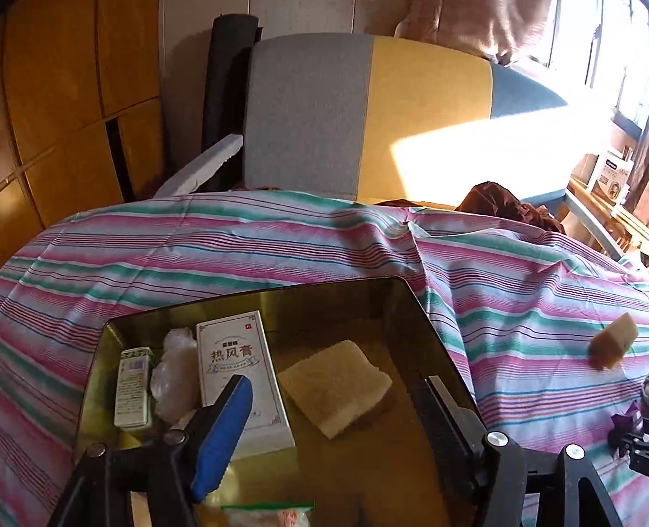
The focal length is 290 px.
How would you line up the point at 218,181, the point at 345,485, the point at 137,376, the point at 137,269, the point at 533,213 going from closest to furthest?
the point at 345,485 < the point at 137,376 < the point at 137,269 < the point at 533,213 < the point at 218,181

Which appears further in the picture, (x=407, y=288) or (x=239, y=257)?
(x=239, y=257)

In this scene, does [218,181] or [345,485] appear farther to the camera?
[218,181]

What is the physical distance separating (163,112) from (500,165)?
53.66 inches

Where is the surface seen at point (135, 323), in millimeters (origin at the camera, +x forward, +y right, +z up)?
(215, -169, -47)

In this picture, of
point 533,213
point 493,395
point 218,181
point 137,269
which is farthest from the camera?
point 218,181

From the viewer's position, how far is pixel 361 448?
181 mm

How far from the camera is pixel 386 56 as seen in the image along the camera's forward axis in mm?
693

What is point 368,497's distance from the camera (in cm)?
15.1

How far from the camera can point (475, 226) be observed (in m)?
0.436

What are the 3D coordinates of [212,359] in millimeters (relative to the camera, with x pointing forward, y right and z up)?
(181, -78, -64)

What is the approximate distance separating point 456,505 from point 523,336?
7.60 inches

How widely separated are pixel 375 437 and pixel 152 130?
4.273ft

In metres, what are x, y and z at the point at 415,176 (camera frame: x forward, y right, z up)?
(0.855, 0.280, 0.278)

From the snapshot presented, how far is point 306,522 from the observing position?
0.402 feet

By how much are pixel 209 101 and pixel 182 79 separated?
12.97 inches

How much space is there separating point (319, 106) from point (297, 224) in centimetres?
57.3

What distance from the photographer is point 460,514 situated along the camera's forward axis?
13.2 cm

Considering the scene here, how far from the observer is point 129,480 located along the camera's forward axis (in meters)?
0.050

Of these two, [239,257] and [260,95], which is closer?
[239,257]

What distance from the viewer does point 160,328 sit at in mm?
225

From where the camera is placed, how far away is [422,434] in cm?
18.7

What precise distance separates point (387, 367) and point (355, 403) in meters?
0.067
